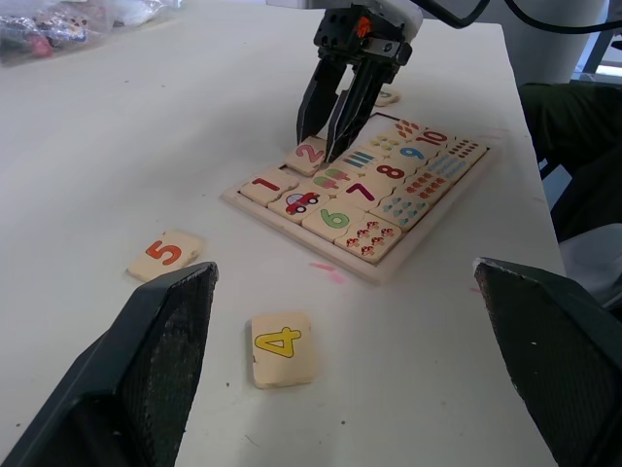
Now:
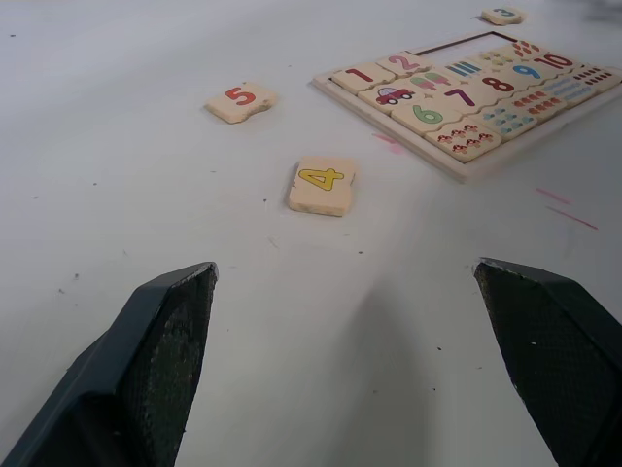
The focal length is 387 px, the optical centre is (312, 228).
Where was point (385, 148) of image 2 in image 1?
[302, 263]
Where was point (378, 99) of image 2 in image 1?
[287, 209]
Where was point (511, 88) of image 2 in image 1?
[402, 173]
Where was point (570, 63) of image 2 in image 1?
[444, 138]
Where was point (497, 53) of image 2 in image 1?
[384, 137]
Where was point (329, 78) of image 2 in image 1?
[238, 191]
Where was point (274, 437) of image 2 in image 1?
out of view
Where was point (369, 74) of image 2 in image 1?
[275, 182]
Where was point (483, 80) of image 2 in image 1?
[377, 169]
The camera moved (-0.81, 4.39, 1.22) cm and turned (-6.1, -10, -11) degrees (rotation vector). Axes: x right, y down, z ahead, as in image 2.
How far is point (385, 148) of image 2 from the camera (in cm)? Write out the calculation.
In image 1: (302, 263)
Lens distortion: small
With the camera's turn undone = (302, 263) rotated by (6.1, 10, 11) degrees = (367, 226)
Disparity in y = 226 - 148 = 78 px
Pixels from centre = 226 - 228 = -2 px
Depth = (focal length * move down - pixels from centre * move ahead) / disparity = (387 * 4.39 - (-2) * 1.22) / 78 = (1698.93 - (-2.44)) / 78 = 1701.37 / 78 = 21.8 cm
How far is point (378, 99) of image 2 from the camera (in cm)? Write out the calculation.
In image 1: (287, 209)
Lens distortion: small
With the camera's turn undone = (287, 209) rotated by (6.1, 10, 11) degrees = (363, 169)
Disparity in y = 169 - 99 = 70 px
Pixels from centre = 169 - 228 = -59 px
Depth = (focal length * move down - pixels from centre * move ahead) / disparity = (387 * 4.39 - (-59) * 1.22) / 70 = (1698.93 - (-71.98)) / 70 = 1770.91 / 70 = 25.3 cm
